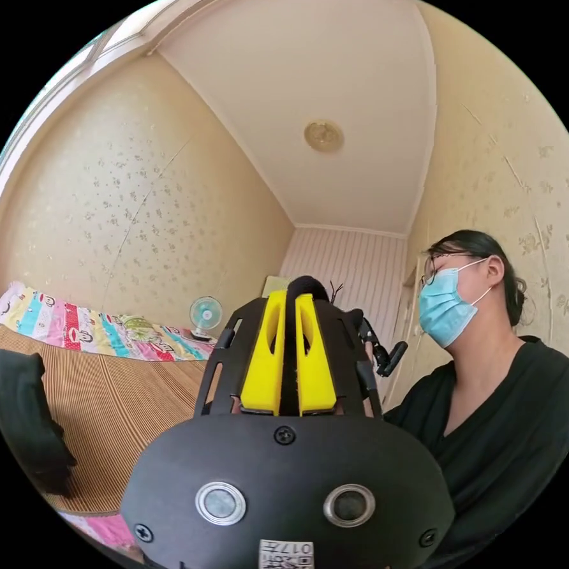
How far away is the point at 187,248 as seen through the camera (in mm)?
2165

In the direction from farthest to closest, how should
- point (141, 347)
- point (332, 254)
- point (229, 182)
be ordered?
point (332, 254)
point (229, 182)
point (141, 347)

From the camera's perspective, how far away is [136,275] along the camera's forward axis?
5.342 ft

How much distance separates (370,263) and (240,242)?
2.54 metres

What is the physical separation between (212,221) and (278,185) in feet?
5.44

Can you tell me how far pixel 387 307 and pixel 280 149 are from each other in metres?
3.31

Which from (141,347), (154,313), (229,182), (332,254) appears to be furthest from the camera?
(332,254)

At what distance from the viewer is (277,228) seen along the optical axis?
380.5 cm

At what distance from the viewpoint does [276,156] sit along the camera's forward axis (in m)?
2.62

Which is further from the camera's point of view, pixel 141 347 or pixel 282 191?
pixel 282 191

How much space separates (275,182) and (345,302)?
270.5cm

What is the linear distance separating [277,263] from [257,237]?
2.739ft

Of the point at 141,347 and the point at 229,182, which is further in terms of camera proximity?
the point at 229,182

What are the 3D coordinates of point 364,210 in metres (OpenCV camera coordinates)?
(1.568, -1.480, 3.195)

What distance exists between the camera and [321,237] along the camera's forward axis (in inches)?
158.51

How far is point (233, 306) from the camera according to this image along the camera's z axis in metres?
2.92

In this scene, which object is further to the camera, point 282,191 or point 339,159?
point 282,191

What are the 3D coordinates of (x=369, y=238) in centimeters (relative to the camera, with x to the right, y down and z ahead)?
(183.1, -102.7, 359.6)

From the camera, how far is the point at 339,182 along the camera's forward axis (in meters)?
2.79

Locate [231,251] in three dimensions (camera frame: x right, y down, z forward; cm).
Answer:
(-85.2, -54.2, 282.4)

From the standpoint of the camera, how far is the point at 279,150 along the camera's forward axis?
2.48 m

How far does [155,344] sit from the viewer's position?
139.2cm

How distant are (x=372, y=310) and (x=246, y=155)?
3.60m
